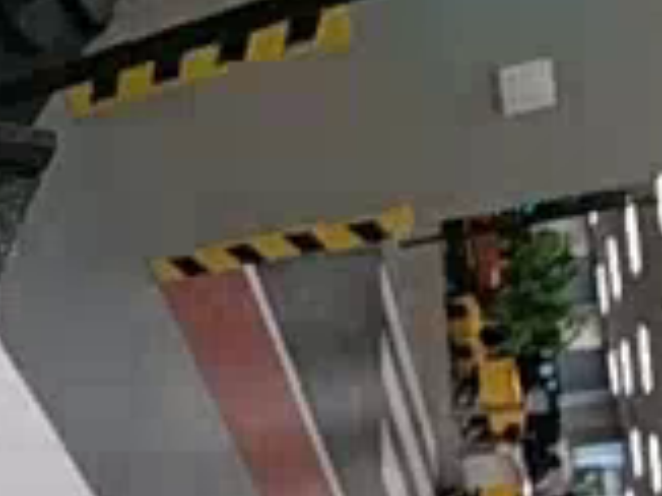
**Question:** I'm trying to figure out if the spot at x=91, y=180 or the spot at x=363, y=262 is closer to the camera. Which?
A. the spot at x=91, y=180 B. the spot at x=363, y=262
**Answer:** A.

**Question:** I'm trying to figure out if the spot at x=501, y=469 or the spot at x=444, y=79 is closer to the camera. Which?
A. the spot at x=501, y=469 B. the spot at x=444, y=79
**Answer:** B.

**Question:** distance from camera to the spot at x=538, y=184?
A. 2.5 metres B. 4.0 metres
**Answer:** A.

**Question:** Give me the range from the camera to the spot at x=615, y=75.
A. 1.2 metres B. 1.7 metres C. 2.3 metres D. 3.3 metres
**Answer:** C.

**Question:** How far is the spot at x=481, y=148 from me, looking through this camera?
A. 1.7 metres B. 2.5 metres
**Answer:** B.

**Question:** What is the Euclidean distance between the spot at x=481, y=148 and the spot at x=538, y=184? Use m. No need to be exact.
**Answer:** 0.2 metres

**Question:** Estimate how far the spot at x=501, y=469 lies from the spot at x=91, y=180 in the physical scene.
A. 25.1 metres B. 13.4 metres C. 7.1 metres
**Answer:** C.

